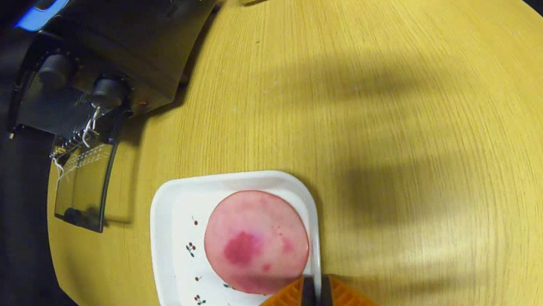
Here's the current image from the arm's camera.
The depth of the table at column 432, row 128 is 13.0 cm.
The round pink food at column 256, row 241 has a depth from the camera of 16.1 cm.
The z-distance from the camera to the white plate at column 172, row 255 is 19.7 cm.
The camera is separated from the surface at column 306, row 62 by 18.6 cm.
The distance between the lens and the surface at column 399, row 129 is 14.0 cm.
